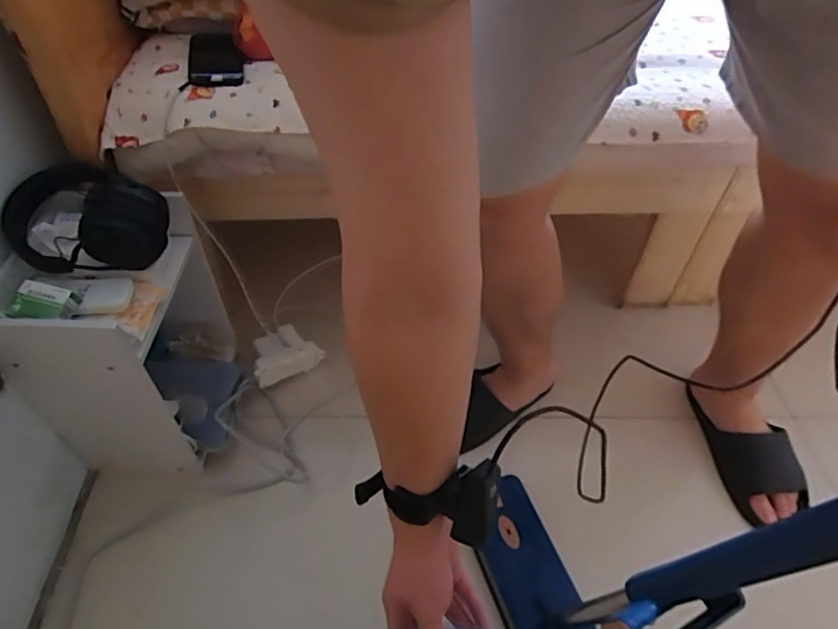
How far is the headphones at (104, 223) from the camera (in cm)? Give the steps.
Endpoints: (0, 220), (169, 213)
Actual size: about 23.6 cm
Size in pixels = sqrt((169 - 0)^2 + (220 - 213)^2) = 169 px
Focal length: about 550 px
Distance from the camera = focal length * actual size / size in pixels = 550 * 23.6 / 169 = 76.8 cm
